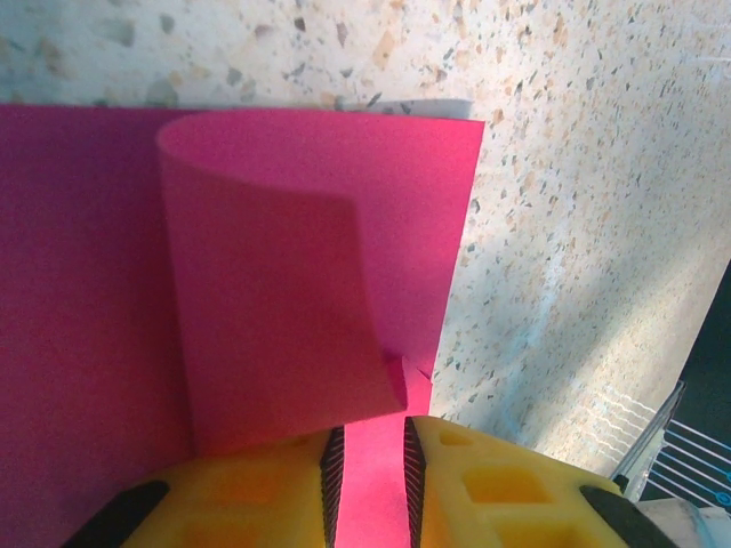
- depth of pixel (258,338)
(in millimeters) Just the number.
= 74
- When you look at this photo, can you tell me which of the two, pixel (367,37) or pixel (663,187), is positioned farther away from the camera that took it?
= pixel (663,187)
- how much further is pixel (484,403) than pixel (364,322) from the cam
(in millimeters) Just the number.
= 56
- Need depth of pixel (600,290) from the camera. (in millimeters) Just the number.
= 189
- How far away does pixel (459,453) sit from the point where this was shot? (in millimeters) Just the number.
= 71
